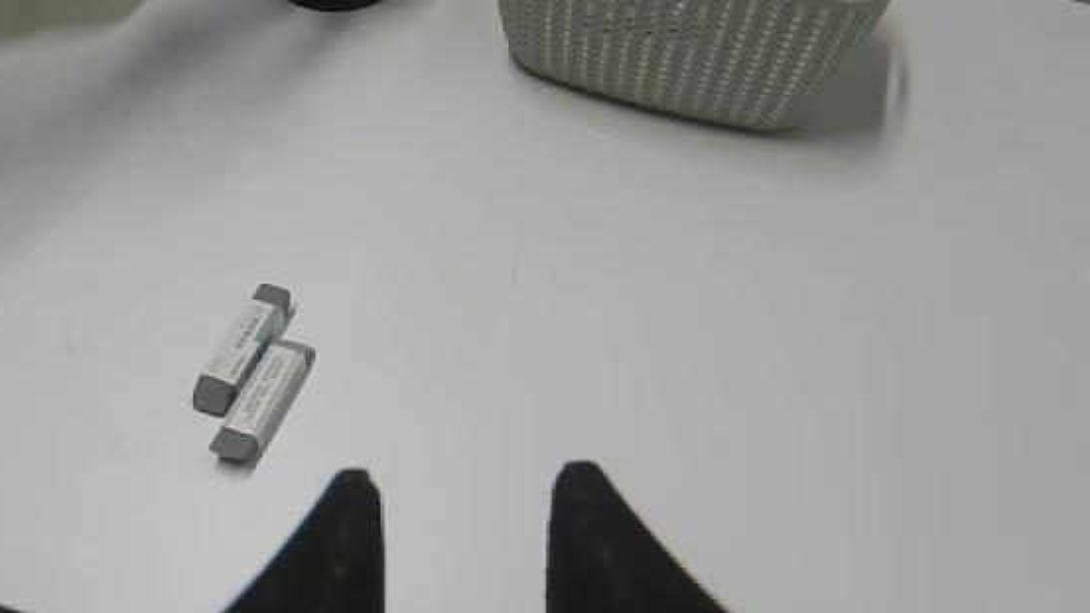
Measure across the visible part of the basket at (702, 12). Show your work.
True span ≈ 17.7 cm
Opposite edges: (503, 17), (880, 17)
Span in pixels = 880 − 503 = 377 px
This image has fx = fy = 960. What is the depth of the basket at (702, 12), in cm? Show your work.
Distance from the camera = focal length × true span ÷ span in pixels = 960 × 17.7 ÷ 377 = 45.1 cm
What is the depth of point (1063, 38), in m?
0.554
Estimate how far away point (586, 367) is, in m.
0.397
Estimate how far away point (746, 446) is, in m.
0.377
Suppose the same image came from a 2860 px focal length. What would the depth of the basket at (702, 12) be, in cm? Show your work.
Distance from the camera = focal length × true span ÷ span in pixels = 2860 × 17.7 ÷ 377 = 134.3 cm
